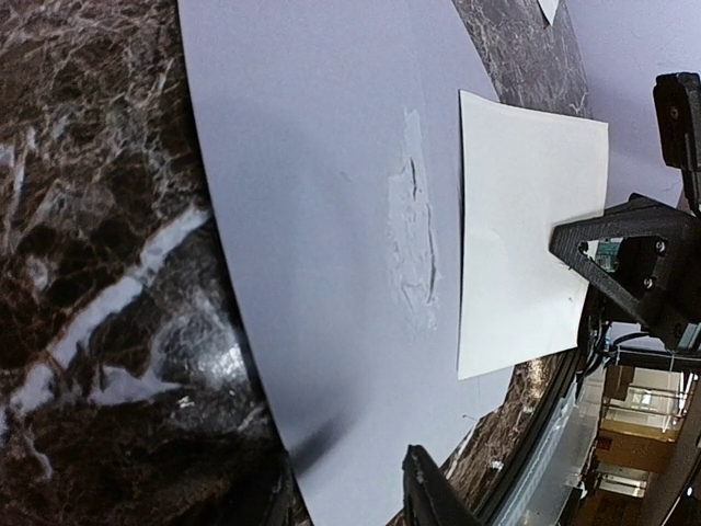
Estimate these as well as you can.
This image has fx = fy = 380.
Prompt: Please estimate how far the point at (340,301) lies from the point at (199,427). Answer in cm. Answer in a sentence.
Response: The point at (340,301) and the point at (199,427) are 5.1 cm apart.

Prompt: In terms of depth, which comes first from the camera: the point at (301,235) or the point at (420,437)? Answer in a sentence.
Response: For the point at (301,235) versus the point at (420,437), closer to the camera is the point at (301,235).

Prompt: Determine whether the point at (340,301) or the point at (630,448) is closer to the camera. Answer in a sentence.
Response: Looking at the point at (340,301) and the point at (630,448), what sits nearer the lens is the point at (340,301).

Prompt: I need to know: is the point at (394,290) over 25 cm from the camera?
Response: No.

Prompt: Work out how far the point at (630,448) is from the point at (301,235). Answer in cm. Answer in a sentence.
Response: The point at (630,448) and the point at (301,235) are 586.6 cm apart.

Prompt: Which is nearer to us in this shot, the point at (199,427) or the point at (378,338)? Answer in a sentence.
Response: For the point at (199,427) versus the point at (378,338), closer to the camera is the point at (199,427).

